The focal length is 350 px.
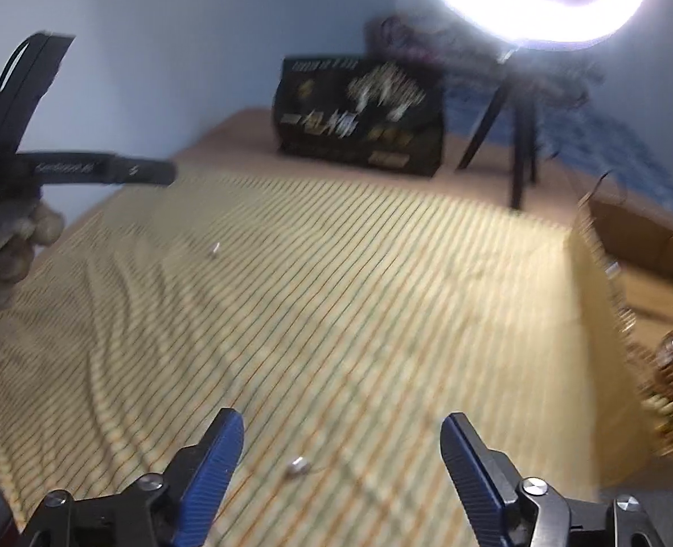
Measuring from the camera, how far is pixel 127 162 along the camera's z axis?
0.19 metres

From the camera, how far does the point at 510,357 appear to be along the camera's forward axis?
0.697ft

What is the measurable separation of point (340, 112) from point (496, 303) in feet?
1.05

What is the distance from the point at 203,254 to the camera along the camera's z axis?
32.0 centimetres

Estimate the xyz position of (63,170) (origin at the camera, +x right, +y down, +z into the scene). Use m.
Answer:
(-0.155, -0.066, 0.151)

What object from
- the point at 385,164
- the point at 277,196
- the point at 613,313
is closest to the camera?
the point at 613,313

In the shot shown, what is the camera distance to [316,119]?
1.467 feet

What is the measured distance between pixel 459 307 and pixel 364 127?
281 millimetres

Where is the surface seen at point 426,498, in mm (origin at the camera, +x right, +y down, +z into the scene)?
(47, 115, 150)

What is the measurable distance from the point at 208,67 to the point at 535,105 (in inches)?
22.78

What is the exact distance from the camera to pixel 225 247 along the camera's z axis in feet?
1.07

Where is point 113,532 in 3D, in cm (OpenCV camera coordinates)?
(-5.1, 5.5, 5.0)

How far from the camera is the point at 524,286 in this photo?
0.871ft

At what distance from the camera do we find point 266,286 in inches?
11.09

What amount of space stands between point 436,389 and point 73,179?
25.4 cm

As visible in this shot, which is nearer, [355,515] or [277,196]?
[355,515]

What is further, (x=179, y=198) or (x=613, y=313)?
(x=179, y=198)

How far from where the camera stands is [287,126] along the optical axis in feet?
1.54

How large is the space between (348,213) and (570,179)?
1.244ft

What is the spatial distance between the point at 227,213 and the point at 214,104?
0.40m

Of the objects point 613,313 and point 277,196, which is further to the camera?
point 277,196

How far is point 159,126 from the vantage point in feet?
1.76

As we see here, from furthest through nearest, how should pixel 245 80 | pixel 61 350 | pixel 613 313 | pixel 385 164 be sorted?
pixel 245 80
pixel 385 164
pixel 61 350
pixel 613 313
